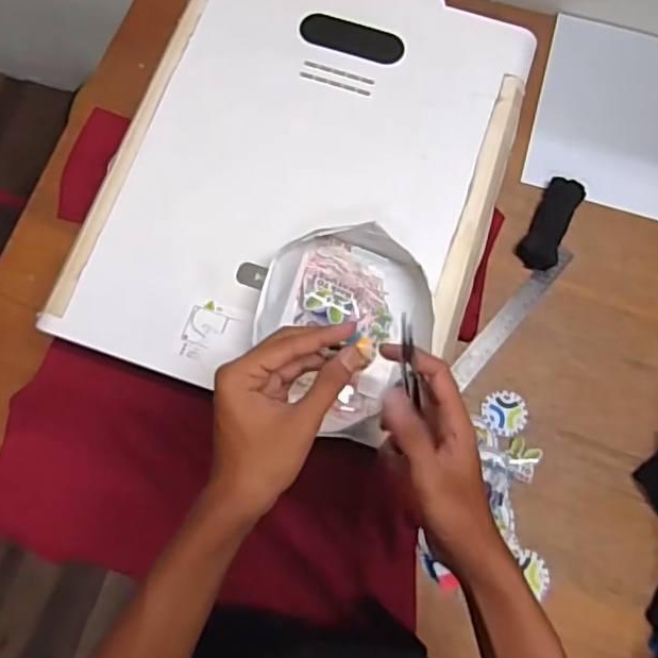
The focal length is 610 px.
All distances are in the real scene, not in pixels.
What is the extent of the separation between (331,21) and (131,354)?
0.435 meters

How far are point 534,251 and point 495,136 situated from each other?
0.608 ft

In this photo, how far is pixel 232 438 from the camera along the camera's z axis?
0.411 metres

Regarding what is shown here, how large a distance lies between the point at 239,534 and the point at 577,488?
19.70 inches

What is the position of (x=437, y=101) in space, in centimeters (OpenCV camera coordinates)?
(12.0, -25.4, 66.1)

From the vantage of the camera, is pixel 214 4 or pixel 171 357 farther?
pixel 214 4

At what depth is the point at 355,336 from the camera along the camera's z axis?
1.452 feet

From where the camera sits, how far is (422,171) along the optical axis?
2.154 feet

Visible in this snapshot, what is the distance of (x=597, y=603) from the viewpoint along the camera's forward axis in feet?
2.434

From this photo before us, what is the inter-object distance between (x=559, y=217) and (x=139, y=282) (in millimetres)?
540

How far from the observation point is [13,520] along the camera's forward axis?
70.0 cm

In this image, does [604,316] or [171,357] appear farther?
[604,316]

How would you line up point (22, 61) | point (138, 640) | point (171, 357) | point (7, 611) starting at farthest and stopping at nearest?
point (22, 61) → point (7, 611) → point (171, 357) → point (138, 640)

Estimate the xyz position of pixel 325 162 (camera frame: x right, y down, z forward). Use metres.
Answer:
(-0.004, -0.186, 0.662)

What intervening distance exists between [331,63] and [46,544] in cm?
62.2

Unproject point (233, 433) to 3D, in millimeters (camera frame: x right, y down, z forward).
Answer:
(-63, 66, 411)

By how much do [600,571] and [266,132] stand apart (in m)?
0.626

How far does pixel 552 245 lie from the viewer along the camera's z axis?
0.790m

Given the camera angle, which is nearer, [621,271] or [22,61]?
[621,271]

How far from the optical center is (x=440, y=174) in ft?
2.140

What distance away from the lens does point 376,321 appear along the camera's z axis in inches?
23.66

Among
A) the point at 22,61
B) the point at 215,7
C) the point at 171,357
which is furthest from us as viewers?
the point at 22,61

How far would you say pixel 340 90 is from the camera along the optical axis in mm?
666
